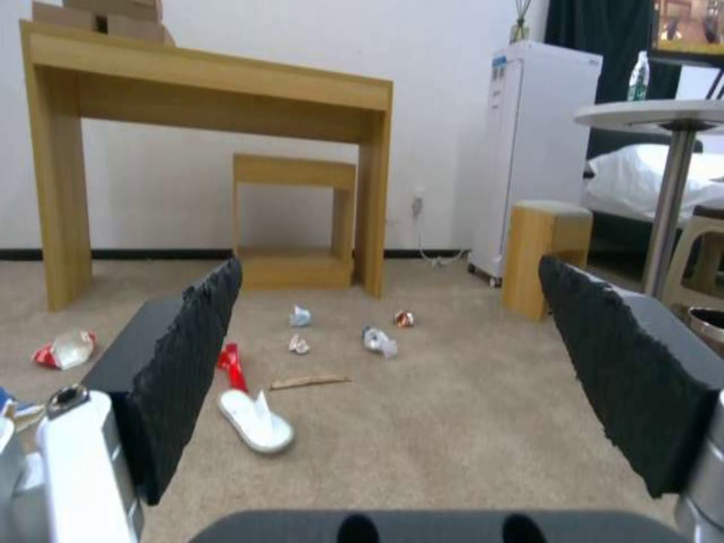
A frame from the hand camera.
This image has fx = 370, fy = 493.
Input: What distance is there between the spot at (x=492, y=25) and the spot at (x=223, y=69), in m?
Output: ~1.808 m
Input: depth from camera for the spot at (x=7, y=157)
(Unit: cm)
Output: Somewhere near 171.3 cm.
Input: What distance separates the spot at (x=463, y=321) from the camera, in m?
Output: It's 1.605 m away.
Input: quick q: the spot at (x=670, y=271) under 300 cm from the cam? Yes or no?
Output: Yes.
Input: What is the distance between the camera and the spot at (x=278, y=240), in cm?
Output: It's about 219.2 cm away.
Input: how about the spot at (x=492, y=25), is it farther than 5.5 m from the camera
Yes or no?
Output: No.
